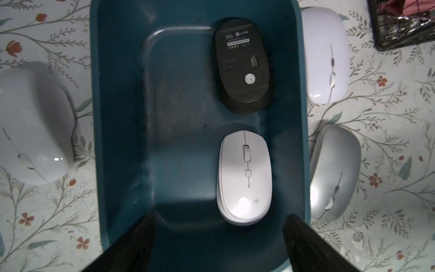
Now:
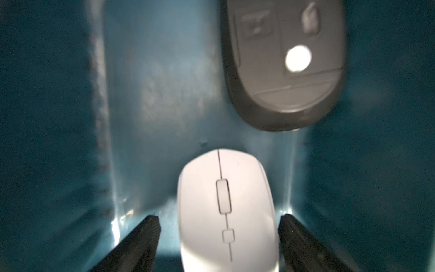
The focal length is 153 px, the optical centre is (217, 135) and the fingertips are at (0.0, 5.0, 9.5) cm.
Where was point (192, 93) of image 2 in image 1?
[198, 99]
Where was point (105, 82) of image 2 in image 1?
[149, 94]
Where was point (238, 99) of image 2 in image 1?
[224, 98]
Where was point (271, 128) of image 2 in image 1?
[242, 111]
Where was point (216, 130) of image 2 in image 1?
[213, 118]
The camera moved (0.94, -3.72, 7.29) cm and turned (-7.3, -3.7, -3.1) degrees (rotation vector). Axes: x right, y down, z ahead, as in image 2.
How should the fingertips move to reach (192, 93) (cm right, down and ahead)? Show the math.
Same point in image 1: (198, 99)
Lens distortion: small
With the camera's turn undone = (198, 99) rotated by (7.3, 3.7, 3.1) degrees = (210, 77)
Parallax in x = 210 - 192 = 18 px
Pixels from centre = 210 - 217 = -7 px
Depth = (focal length × move right - pixels from centre × move ahead) / parallax = (153 × 0.94 - (-7) × 7.29) / 18 = (143.82 - (-51.03)) / 18 = 194.85 / 18 = 10.8 cm
Right of the camera ≈ -1.8 cm
Down from the camera ≈ -2.8 cm
Offset = (right, down, depth) - fingertips = (-1.8, -2.8, 10.8) - (0.0, 5.0, 9.5) = (-1.8, -7.8, 1.3) cm
If I closed now, would that point be between the fingertips? no
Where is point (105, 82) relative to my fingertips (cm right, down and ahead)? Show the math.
Same point in image 1: (149, 94)
Lens distortion: small
With the camera's turn undone = (149, 94) rotated by (7.3, 3.7, 3.1) degrees = (161, 70)
Parallax in x = 161 - 105 = 56 px
Pixels from centre = 161 - 217 = -56 px
Depth = (focal length × move right - pixels from centre × move ahead) / parallax = (153 × 0.94 - (-56) × 7.29) / 56 = (143.82 - (-408.24)) / 56 = 552.06 / 56 = 9.9 cm
Right of the camera ≈ -7.2 cm
Down from the camera ≈ -3.2 cm
Offset = (right, down, depth) - fingertips = (-7.2, -3.2, 9.9) - (0.0, 5.0, 9.5) = (-7.2, -8.2, 0.4) cm
If I closed now, would that point be between the fingertips? no
